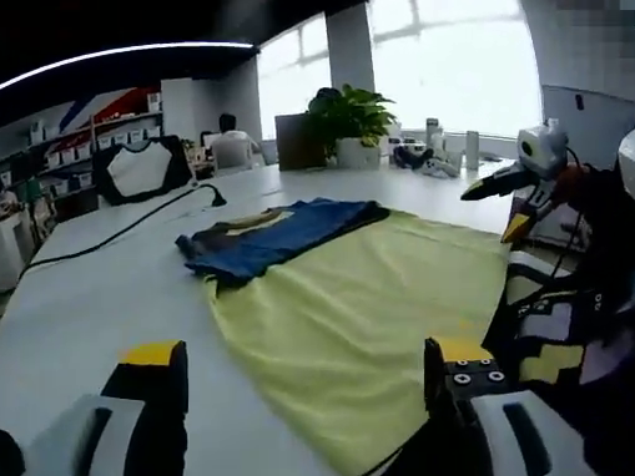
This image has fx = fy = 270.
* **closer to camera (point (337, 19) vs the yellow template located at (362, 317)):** The yellow template located at (362, 317).
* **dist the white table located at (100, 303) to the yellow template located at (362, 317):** 0.30 m.
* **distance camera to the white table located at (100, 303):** 0.23 m.
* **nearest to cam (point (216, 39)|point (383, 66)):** Point (383, 66).
